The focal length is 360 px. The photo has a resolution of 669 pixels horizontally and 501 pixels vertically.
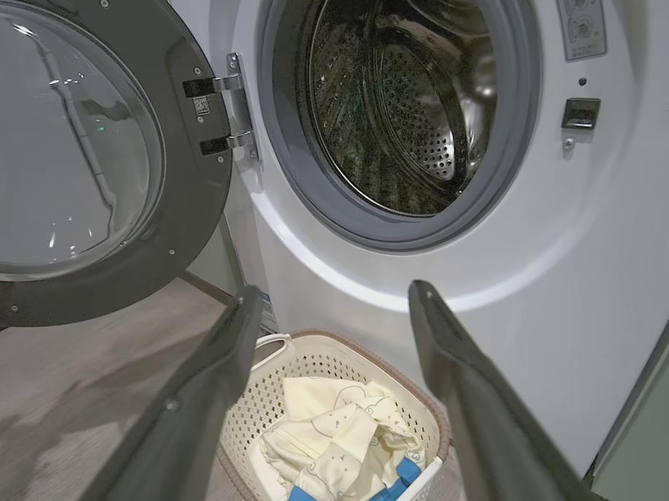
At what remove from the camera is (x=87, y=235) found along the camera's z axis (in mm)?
439

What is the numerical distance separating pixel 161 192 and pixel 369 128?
1.252ft

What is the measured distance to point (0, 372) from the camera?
0.776 meters

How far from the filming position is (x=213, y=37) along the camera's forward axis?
43.8cm

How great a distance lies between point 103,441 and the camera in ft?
1.937

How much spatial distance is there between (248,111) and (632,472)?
0.596 meters

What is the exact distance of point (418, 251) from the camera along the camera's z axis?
1.357 feet

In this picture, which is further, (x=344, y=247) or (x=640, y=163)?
(x=344, y=247)

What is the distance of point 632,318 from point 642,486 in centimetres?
20.6

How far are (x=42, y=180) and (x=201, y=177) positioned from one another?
17.5cm

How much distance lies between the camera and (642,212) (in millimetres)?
241

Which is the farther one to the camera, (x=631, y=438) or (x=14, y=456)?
(x=14, y=456)

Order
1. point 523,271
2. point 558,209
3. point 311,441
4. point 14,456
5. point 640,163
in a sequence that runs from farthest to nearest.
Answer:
point 14,456 → point 311,441 → point 523,271 → point 558,209 → point 640,163

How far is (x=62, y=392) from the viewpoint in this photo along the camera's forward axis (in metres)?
0.701

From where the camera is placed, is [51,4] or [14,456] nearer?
[51,4]

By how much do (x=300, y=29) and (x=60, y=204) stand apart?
34.8 cm

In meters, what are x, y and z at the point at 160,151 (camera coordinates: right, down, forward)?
(-0.216, -0.122, 0.439)

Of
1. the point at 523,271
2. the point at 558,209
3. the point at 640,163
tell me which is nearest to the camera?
the point at 640,163

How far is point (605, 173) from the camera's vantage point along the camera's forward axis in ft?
0.829

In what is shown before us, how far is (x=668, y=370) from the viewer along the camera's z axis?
277 mm

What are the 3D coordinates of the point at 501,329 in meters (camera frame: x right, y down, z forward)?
(0.168, 0.080, 0.360)

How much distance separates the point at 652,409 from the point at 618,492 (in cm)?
13.7

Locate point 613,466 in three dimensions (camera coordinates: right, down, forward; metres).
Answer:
(0.286, 0.222, 0.353)
